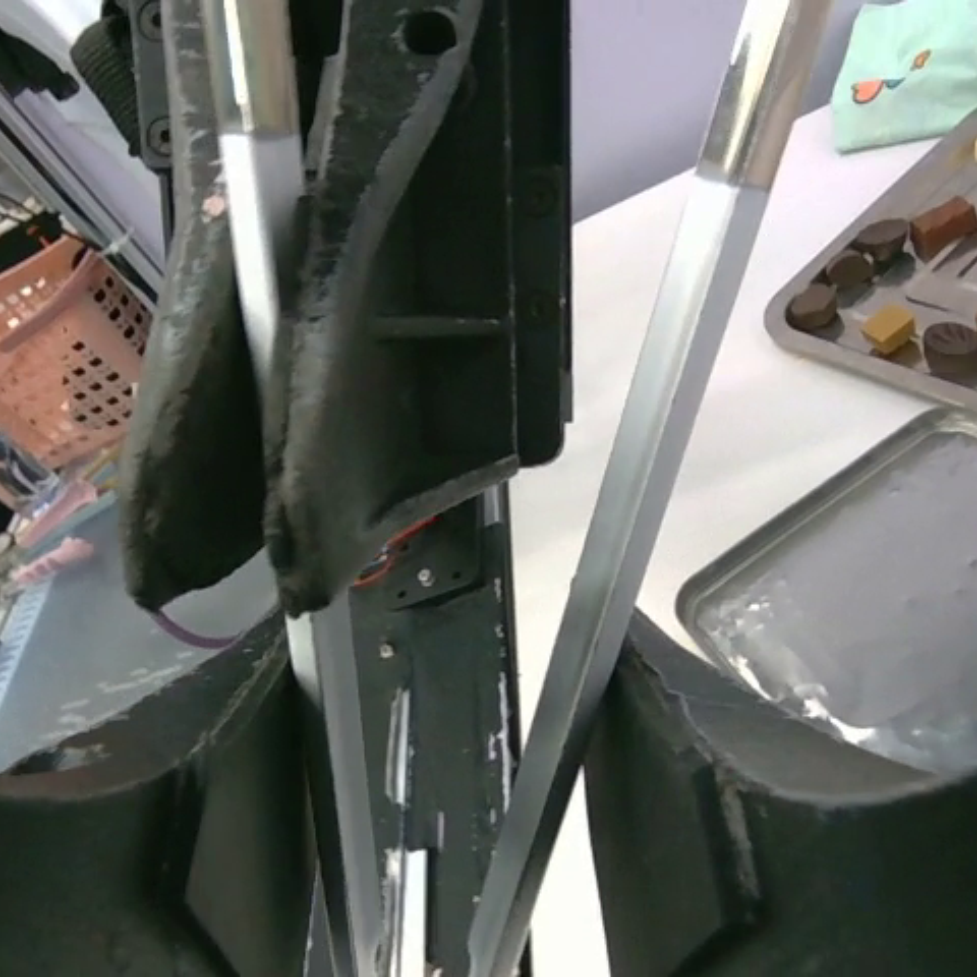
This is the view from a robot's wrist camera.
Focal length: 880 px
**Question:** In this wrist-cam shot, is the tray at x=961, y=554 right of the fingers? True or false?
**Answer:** True

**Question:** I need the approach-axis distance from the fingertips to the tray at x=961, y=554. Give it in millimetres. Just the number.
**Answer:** 152

